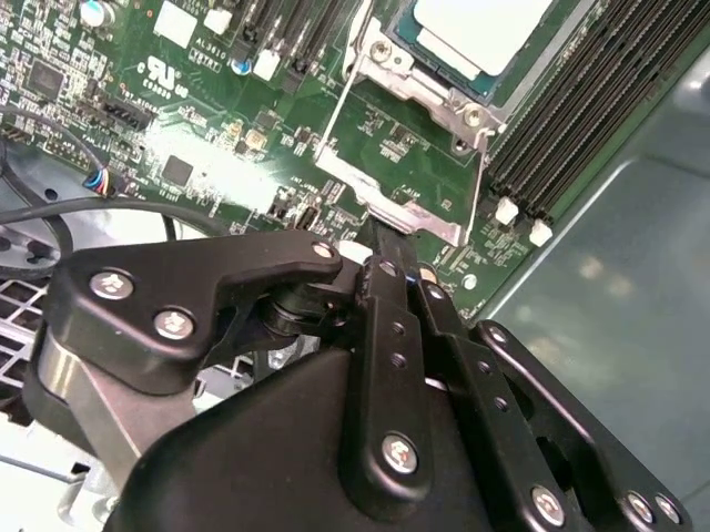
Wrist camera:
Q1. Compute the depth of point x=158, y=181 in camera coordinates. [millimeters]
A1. 195 mm

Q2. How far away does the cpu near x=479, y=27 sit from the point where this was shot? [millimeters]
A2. 166 mm

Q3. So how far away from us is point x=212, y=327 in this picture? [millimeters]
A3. 73 mm

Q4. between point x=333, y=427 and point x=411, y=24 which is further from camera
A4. Point x=411, y=24

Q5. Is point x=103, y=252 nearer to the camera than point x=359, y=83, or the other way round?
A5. Point x=103, y=252

